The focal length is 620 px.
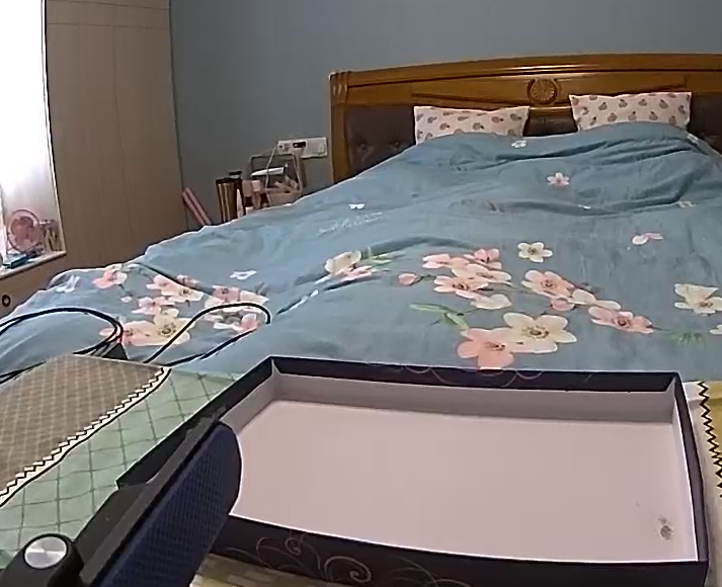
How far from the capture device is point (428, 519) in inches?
12.40

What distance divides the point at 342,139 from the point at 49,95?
4.270 feet

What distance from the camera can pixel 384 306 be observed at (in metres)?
0.771

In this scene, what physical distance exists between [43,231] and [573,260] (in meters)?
2.309

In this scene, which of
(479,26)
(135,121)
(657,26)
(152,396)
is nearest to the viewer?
(152,396)

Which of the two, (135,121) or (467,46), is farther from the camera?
(135,121)

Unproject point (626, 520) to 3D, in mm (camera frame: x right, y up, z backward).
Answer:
(130, -120, -283)

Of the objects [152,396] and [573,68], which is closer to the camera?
[152,396]

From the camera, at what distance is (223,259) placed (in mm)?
1352

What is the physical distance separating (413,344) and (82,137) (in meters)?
2.348

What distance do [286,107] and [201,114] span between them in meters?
0.515

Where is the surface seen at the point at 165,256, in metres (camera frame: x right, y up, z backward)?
(-0.444, 0.077, -1.357)

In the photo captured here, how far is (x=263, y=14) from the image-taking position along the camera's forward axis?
268.0 centimetres

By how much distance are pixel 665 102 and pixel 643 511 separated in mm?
1995

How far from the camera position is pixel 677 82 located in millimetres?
1971

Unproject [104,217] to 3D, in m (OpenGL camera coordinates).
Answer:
(-1.186, 0.323, -2.668)

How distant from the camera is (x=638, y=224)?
127.0cm

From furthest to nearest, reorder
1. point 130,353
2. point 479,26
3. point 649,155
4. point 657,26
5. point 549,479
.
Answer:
point 479,26 → point 657,26 → point 649,155 → point 130,353 → point 549,479

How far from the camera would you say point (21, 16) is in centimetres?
222.9

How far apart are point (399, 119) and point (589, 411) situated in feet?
7.244

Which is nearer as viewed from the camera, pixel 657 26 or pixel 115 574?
pixel 115 574

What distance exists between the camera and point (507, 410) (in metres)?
0.408

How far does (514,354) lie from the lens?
25.32 inches
